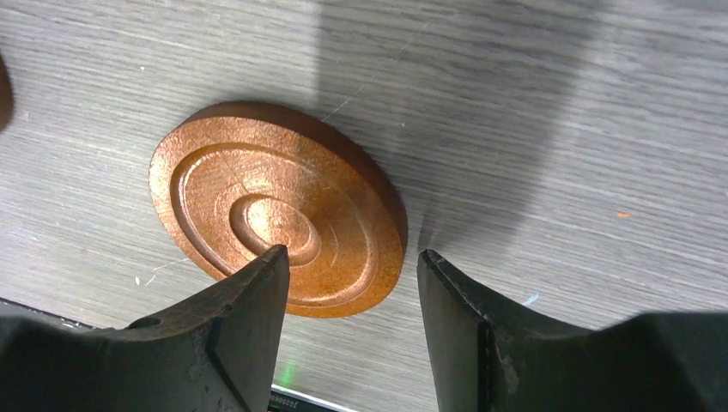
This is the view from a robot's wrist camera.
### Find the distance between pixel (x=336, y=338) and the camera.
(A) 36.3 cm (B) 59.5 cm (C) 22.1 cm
C

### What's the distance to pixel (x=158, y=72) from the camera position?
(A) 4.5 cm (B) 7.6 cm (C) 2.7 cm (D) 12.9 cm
D

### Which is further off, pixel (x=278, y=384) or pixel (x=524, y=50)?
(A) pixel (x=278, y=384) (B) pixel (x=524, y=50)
A

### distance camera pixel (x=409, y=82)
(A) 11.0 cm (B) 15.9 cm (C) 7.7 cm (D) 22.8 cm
A

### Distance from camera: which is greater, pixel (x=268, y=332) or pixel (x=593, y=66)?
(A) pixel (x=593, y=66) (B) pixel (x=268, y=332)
B

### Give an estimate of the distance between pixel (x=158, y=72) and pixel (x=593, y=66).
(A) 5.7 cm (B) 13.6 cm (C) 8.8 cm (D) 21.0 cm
B

